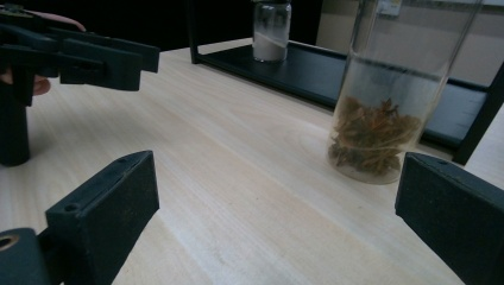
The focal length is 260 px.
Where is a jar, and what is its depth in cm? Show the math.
Location: (273, 54)
Edges: (254, 30), (289, 31)
Apparent size = √((289 - 254)² + (31 - 30)²) = 35 px
Real size ≈ 5.7 cm
Depth = focal length · real size / apparent size = 260 · 5.7 / 35 = 42.3 cm
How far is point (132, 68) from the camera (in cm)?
15.2
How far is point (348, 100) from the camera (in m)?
0.184
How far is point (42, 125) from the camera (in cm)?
25.8
